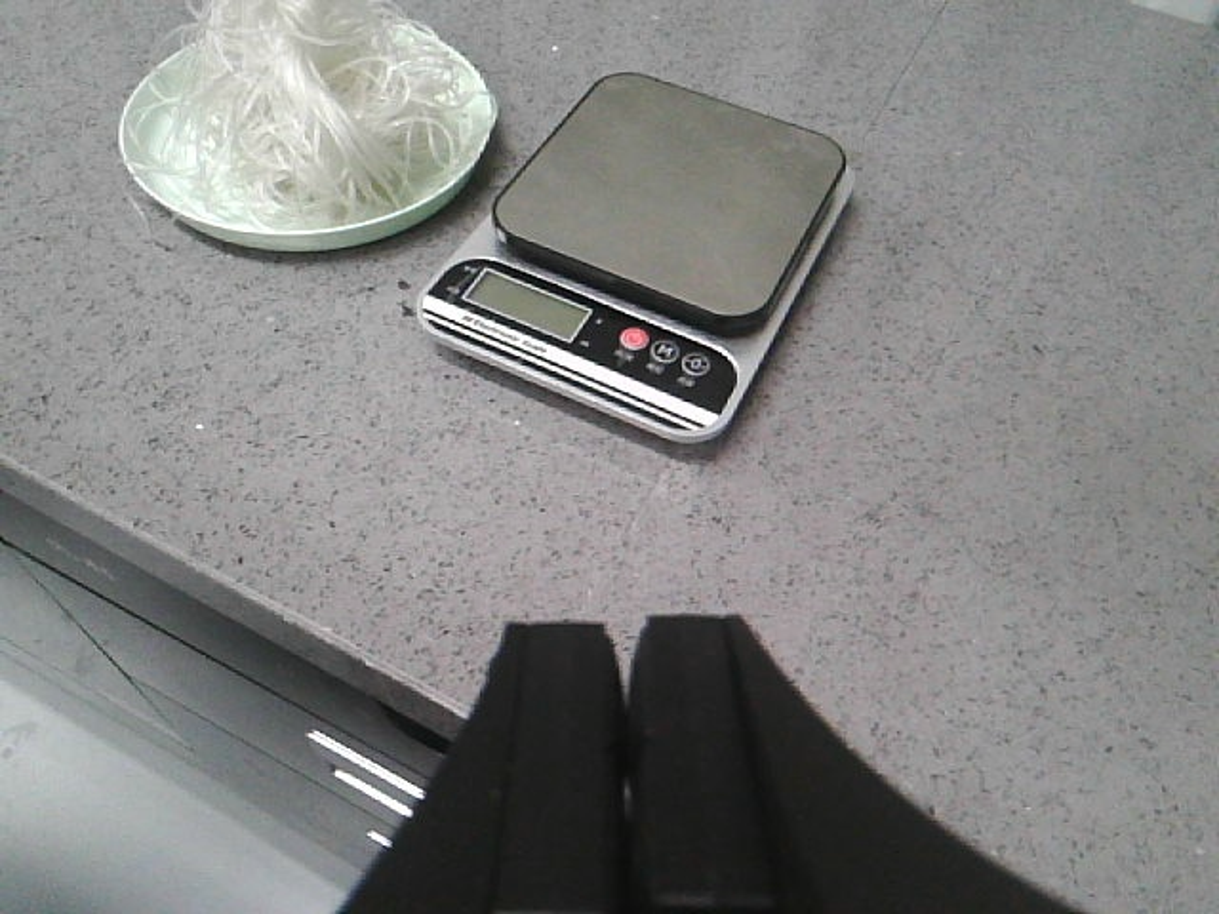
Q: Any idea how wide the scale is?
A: 14.0 centimetres
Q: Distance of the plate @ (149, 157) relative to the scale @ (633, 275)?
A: 25.1 centimetres
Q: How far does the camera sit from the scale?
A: 40.6 centimetres
